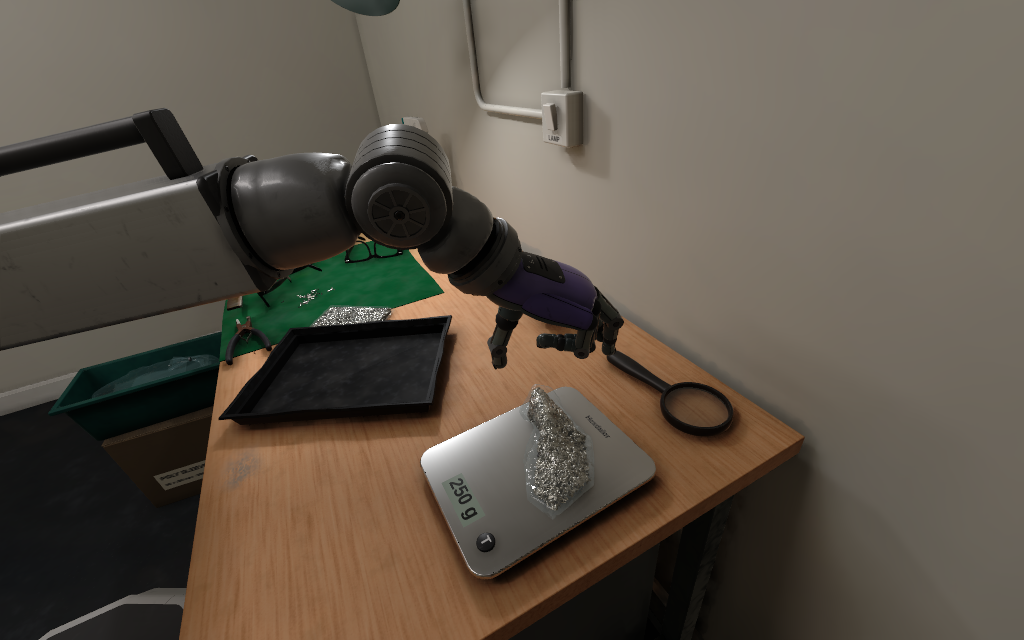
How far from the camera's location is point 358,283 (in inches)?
37.01

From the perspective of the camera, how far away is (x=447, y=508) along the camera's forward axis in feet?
1.415

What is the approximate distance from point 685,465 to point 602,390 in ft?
0.481

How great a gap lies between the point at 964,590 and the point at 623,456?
0.336 m

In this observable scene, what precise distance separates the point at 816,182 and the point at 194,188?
0.509 m

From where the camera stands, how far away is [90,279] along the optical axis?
266 mm

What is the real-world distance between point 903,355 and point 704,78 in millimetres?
350

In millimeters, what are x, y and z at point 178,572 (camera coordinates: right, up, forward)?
(-942, -713, 1200)

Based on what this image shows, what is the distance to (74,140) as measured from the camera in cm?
25.2

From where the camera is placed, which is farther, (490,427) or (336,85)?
(336,85)

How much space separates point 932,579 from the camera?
431 mm

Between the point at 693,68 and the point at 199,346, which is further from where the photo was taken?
the point at 199,346

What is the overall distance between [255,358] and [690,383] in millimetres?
695

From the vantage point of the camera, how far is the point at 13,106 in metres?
1.514

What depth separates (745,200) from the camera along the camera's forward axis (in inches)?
19.03

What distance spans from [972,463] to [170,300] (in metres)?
0.647

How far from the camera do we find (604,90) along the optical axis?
629 mm

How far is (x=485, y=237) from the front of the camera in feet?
0.987

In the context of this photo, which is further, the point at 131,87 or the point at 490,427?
the point at 131,87

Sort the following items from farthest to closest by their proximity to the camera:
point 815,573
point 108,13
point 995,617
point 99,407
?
1. point 108,13
2. point 99,407
3. point 815,573
4. point 995,617

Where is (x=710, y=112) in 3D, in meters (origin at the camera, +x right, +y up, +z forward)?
(0.228, 0.238, 0.488)

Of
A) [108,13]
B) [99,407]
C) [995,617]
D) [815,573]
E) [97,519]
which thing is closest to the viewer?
[995,617]

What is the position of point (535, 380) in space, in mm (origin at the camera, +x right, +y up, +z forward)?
(34, -87, 613)
